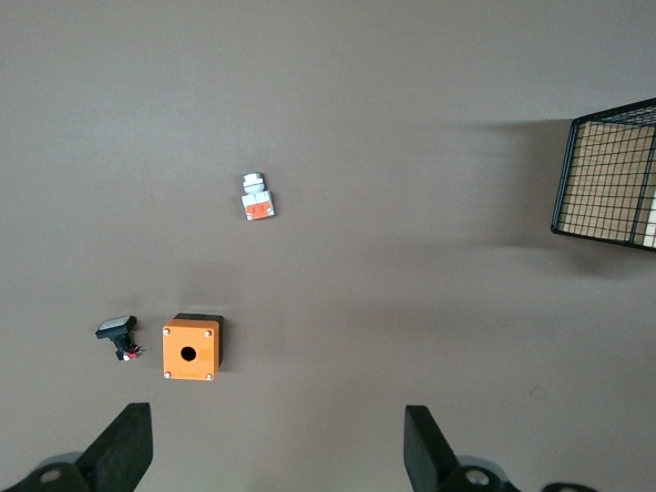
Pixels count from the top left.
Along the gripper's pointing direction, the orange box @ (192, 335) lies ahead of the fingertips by 42.0 centimetres.
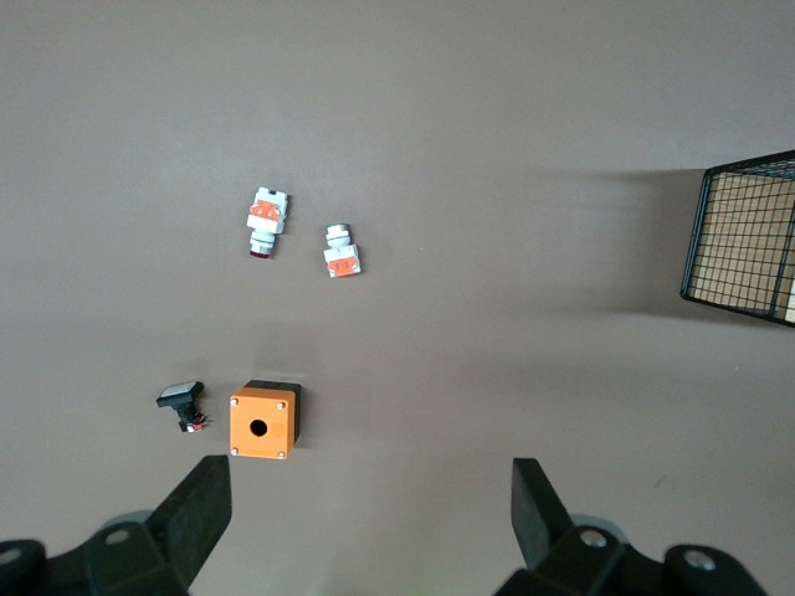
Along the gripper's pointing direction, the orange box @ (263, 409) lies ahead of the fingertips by 40.7 centimetres.
